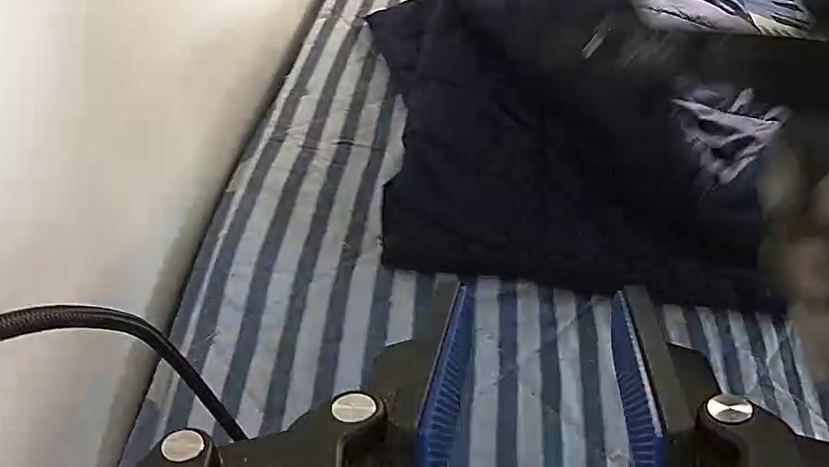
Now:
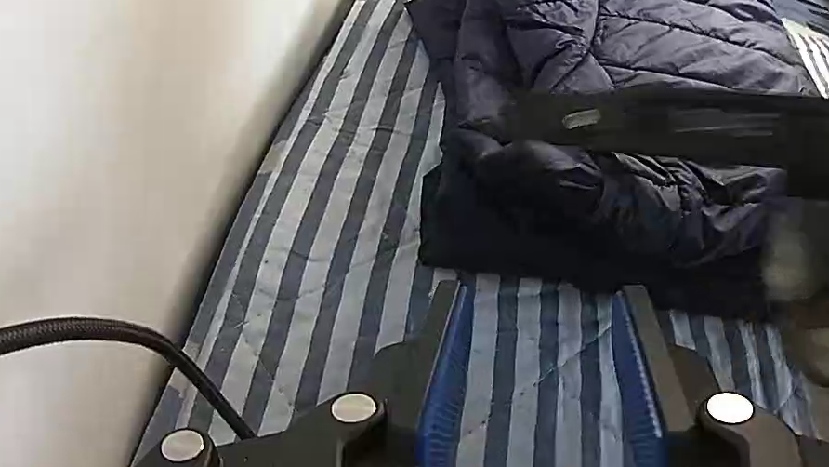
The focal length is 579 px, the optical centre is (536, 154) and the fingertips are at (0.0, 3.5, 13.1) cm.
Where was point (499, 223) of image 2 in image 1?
[460, 228]
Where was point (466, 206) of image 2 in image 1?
[426, 214]
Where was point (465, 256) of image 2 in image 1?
[426, 260]
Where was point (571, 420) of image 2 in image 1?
[531, 417]
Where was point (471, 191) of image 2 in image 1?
[432, 198]
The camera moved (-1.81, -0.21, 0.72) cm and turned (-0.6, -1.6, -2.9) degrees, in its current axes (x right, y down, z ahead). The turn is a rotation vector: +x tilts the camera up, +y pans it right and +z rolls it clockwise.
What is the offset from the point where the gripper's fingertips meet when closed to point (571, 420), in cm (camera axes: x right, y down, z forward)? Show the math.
Match in image 1: (531, 417)
Lens distortion: too large to triangulate
Depth by eye: about 26.1 cm
Right of the camera: about 1.7 cm
Down from the camera: about 13.0 cm
Offset = (right, down, depth) - fingertips = (1.7, 13.0, 26.1) - (0.0, 3.5, 13.1) = (1.7, 9.5, 13.0) cm
Would the fingertips close on that exact spot? no
